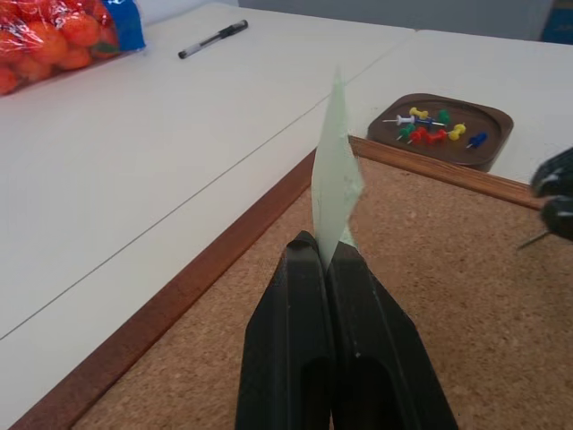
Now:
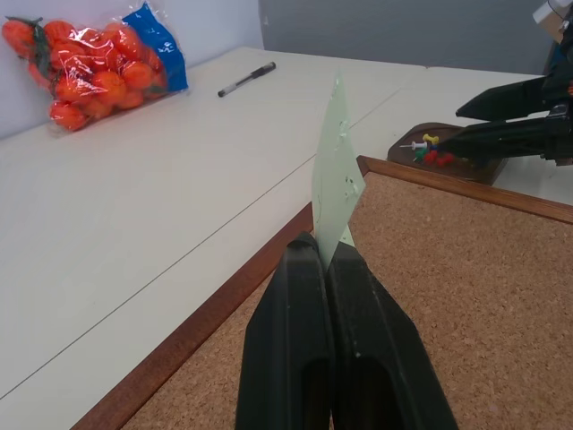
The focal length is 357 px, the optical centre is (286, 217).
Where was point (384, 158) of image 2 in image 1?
[363, 135]
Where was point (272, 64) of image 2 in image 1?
[244, 23]
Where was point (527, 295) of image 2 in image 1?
[535, 322]
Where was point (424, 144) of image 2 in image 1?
[411, 119]
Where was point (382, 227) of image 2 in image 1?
[356, 224]
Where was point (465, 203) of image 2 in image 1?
[457, 195]
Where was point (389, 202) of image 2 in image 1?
[365, 192]
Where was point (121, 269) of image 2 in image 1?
[28, 274]
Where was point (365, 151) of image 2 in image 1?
hidden
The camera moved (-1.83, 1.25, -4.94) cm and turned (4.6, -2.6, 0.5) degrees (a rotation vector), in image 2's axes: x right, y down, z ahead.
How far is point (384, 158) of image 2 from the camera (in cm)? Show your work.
Match in image 1: (363, 135)
Lens distortion: small
Without the rotation = (363, 135) rotated by (-4.6, 2.6, -0.5) degrees = (378, 163)
Parallax in x = 378 − 384 = -6 px, too small to triangulate
Depth ≈ 32.7 cm
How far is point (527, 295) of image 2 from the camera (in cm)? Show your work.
Match in image 1: (535, 322)
Lens distortion: small
Without the rotation = (535, 322) rotated by (-4.6, 2.6, -0.5) degrees = (568, 356)
Parallax in y = 356 − 295 = 61 px
Pixels from centre = 356 − 217 = 139 px
Depth = (focal length × move down − pixels from centre × move ahead) ÷ parallax = (357 × 1.25 − 139 × (-4.94)) ÷ 61 = (446.25 − (-686.66)) ÷ 61 = 1132.91 ÷ 61 = 18.6 cm
